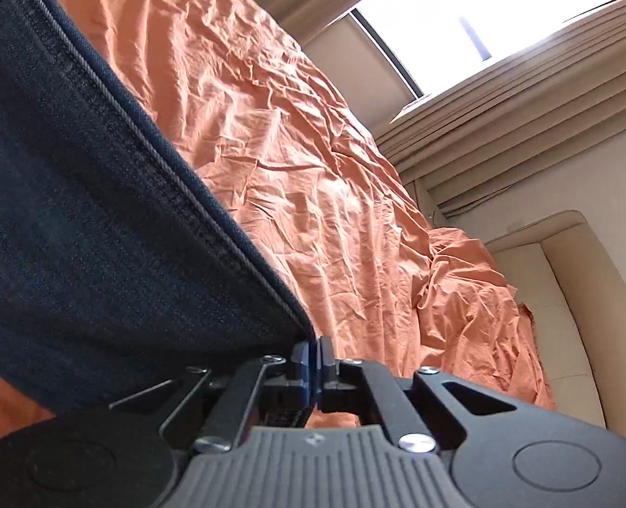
Point to the wrinkled orange sheet, then give the depth in m. It may not be in the frame, in which case answer "unknown".
column 320, row 190, 0.616 m
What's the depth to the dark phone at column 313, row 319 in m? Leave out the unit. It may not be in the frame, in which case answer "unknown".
unknown
What's the camera depth reading for point column 274, row 98 in m? Leave out the unit.
0.617
I want to know how far point column 591, row 155 is from the camera. In m, please. Leave out the unit.
1.367
Give me the depth of the cream padded headboard. In m, please. Leave out the unit. It may not be in the frame, in which case answer "unknown".
0.967
